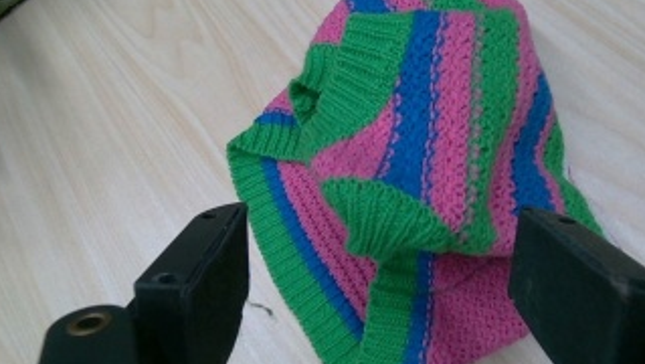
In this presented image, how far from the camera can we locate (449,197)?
14.9 cm

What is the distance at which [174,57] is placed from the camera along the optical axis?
0.268m

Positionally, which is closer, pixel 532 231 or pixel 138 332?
pixel 138 332

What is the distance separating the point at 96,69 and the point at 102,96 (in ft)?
0.072

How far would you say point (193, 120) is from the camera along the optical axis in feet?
0.816

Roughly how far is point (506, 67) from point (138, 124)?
0.200 m

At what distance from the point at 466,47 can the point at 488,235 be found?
70mm

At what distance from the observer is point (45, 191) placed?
0.261 metres

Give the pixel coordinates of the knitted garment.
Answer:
(425, 160)

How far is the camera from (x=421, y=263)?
0.179 meters

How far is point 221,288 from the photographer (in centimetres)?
8.0

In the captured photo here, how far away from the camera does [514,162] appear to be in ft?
0.544

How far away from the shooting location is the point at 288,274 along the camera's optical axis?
20.2 centimetres

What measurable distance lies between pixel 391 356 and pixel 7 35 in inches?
13.27

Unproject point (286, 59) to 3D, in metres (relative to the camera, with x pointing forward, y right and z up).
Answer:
(0.245, -0.020, 0.067)

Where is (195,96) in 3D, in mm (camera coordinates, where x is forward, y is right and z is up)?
(254, -72, 49)

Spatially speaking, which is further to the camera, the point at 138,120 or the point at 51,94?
the point at 51,94

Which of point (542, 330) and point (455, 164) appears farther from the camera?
point (455, 164)
